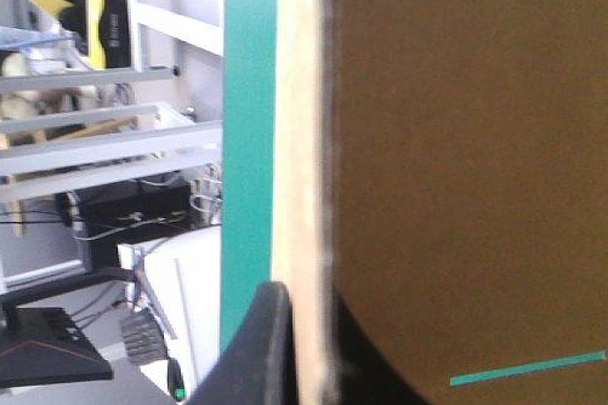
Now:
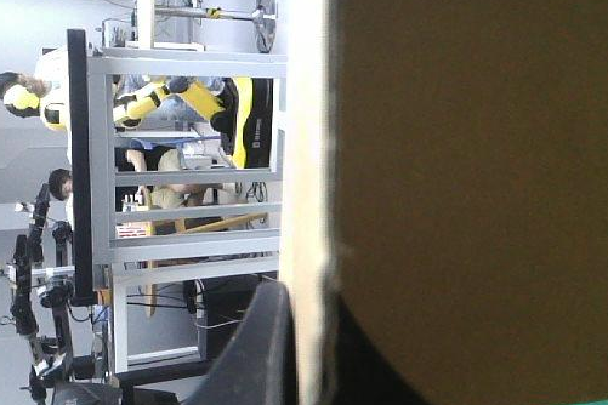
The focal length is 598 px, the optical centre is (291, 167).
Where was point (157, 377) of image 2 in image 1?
[40, 295]
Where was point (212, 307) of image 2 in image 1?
[91, 218]
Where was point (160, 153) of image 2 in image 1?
[2, 57]
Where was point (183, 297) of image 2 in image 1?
[57, 211]
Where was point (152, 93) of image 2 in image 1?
out of view
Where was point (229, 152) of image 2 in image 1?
[84, 52]
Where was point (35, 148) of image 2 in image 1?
out of view
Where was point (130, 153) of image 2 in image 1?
out of view
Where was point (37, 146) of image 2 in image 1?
out of view
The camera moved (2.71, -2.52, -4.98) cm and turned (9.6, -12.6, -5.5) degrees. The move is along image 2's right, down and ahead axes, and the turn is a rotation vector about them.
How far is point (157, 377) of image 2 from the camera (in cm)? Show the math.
Match in image 1: (40, 295)
Lens distortion: small
With the camera's turn undone = (40, 295) rotated by (-9.6, 12.6, 5.5) degrees = (161, 374)
Shift in x = 161 - 157 = 4 px, too small to triangulate
Depth: about 139.3 cm
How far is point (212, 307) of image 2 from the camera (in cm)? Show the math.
Match in image 1: (91, 218)
Lens distortion: small
With the camera's turn undone = (91, 218) rotated by (-9.6, 12.6, 5.5) degrees = (218, 304)
Shift in x = 218 - 212 = 6 px, too small to triangulate
Depth: about 199.0 cm
